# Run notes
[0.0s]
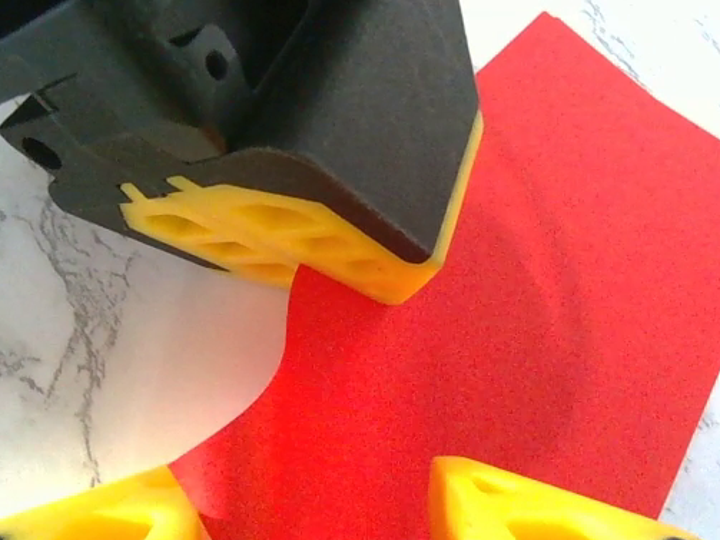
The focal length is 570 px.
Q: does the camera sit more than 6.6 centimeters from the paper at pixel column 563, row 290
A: Yes.
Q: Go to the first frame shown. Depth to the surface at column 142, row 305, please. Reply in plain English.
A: I'd say 11.2 centimeters.
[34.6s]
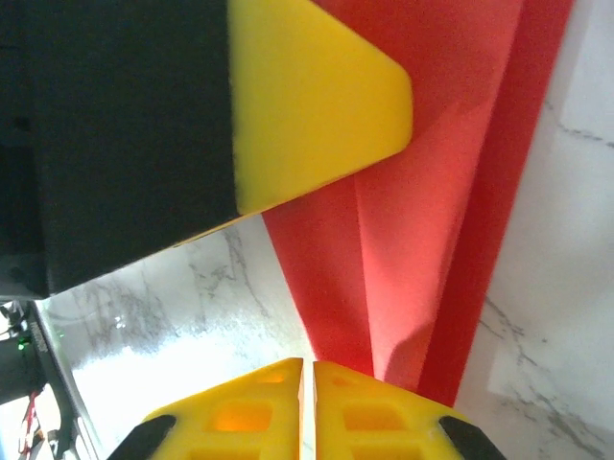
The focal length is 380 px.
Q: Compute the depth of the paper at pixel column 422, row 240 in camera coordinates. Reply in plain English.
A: It's roughly 8.7 centimeters from the lens.
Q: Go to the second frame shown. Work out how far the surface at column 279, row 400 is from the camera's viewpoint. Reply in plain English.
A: Maybe 6.9 centimeters.
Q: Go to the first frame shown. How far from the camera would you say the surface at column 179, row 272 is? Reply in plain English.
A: It's roughly 11.7 centimeters from the lens.
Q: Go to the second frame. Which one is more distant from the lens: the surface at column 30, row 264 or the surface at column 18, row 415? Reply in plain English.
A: I think the surface at column 18, row 415.
